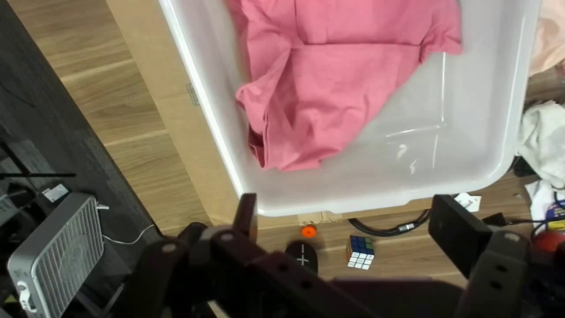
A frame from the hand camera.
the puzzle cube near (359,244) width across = 69 millimeters
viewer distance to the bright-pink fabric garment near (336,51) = 333 millimeters
